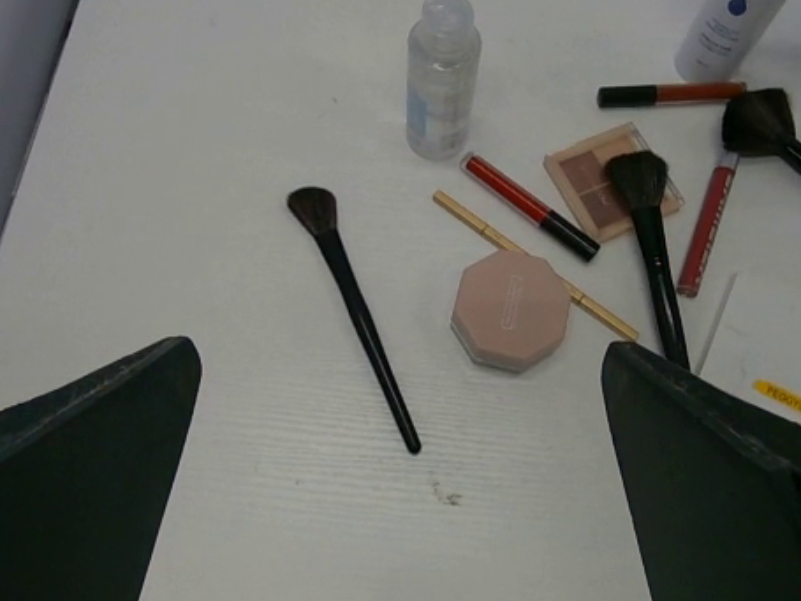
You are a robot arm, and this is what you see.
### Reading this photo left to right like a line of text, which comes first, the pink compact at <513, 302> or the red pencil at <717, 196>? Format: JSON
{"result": "the pink compact"}

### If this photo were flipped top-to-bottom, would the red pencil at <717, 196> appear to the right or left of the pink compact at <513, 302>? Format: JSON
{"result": "right"}

